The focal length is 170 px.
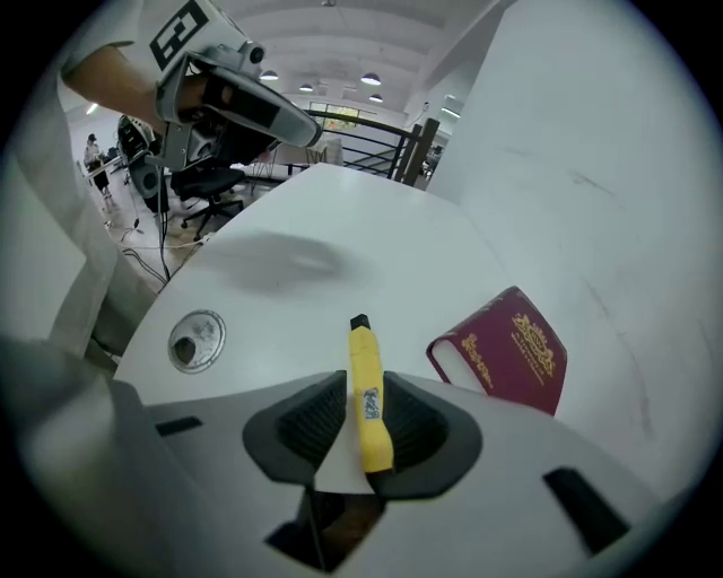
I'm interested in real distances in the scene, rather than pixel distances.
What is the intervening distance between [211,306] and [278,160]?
2328 millimetres

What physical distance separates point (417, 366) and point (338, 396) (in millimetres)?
104

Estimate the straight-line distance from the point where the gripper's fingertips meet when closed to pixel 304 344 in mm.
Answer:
72

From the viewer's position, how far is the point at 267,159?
13.4cm

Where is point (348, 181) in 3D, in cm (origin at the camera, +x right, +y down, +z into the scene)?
(-4.9, -33.3, 47.5)

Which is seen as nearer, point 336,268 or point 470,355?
point 470,355

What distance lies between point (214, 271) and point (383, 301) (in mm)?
223

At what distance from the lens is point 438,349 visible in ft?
0.536

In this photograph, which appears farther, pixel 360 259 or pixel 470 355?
pixel 360 259

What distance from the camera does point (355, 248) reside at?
10.51 inches

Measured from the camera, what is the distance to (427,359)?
0.178m

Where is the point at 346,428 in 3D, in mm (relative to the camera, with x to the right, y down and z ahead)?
(-15, 118, 120)

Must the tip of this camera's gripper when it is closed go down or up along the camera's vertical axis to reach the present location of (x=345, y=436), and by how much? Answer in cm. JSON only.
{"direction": "down", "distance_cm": 7.0}

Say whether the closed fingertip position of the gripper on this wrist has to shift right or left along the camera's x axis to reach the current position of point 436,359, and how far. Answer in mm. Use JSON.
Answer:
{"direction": "right", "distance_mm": 86}

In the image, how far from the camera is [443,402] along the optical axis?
65 mm

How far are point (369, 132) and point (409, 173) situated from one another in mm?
1212

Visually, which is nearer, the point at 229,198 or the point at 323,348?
the point at 323,348

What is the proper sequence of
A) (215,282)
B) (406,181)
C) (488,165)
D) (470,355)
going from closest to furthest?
(470,355) < (215,282) < (488,165) < (406,181)

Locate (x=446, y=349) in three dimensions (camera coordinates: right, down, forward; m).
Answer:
(0.081, 0.060, 0.154)

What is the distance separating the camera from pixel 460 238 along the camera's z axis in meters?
0.405

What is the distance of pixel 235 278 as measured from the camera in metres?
0.180

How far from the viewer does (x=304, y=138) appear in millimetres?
105

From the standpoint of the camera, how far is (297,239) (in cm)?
24.8

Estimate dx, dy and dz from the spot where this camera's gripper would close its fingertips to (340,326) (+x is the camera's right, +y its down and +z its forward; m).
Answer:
(-0.018, -0.012, 0.072)

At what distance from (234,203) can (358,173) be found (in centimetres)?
171.6

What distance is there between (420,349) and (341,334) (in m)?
0.091

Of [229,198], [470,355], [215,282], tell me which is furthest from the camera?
[229,198]
